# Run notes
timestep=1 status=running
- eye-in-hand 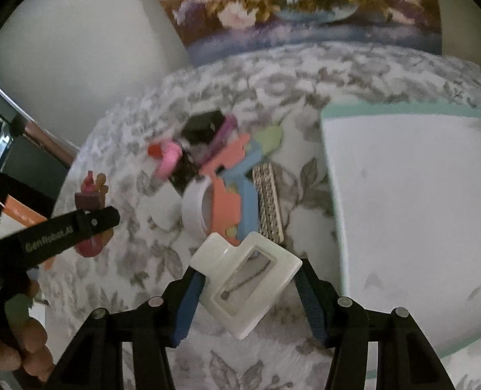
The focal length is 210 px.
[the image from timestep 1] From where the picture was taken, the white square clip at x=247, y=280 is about 16.6 centimetres away.
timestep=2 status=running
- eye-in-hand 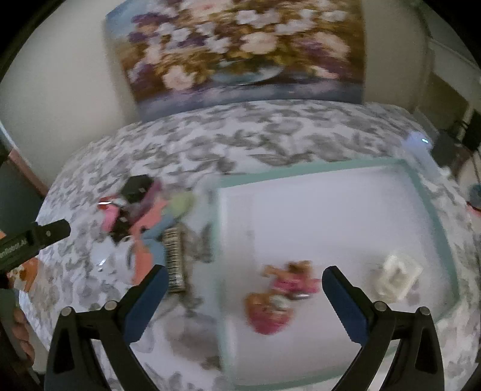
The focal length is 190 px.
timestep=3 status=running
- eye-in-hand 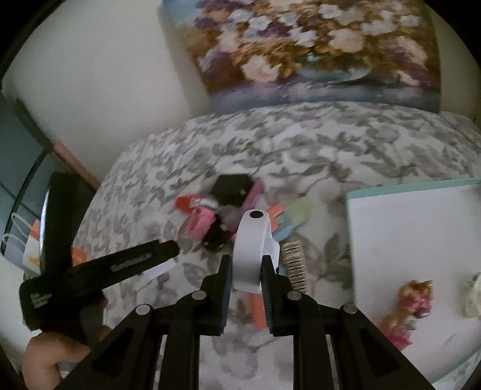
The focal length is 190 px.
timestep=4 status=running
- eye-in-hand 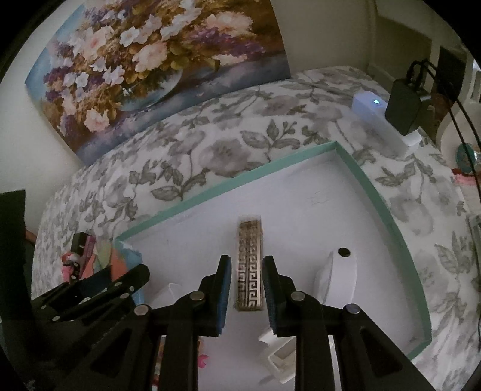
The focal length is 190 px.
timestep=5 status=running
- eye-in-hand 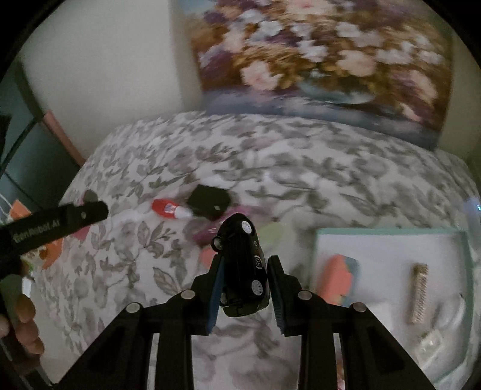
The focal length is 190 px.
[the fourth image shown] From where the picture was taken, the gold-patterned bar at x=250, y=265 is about 15.3 centimetres away.
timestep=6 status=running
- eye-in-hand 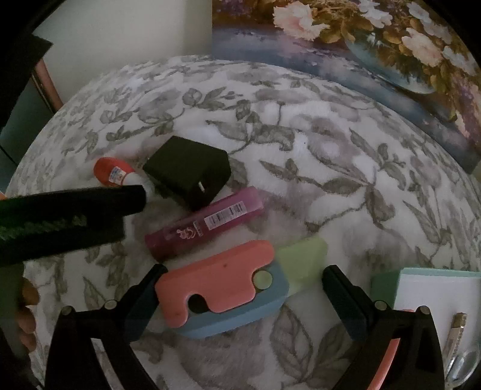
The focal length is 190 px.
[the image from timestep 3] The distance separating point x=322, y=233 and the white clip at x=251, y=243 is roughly 11.9 centimetres.
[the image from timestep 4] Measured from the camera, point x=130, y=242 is 20.8 centimetres away.
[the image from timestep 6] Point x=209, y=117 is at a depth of 17.0 centimetres.
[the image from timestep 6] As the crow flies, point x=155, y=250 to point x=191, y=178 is 5.1 centimetres.
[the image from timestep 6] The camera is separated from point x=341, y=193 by 12.9 centimetres.
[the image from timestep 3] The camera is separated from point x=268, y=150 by 29.7 centimetres.
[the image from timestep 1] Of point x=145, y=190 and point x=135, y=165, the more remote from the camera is point x=135, y=165.
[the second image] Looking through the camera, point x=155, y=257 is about 18.5 centimetres away.
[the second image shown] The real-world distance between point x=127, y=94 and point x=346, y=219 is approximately 65.3 centimetres.
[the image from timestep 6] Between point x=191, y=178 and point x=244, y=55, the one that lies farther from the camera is point x=244, y=55.
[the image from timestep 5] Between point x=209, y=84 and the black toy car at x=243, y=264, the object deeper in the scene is point x=209, y=84.
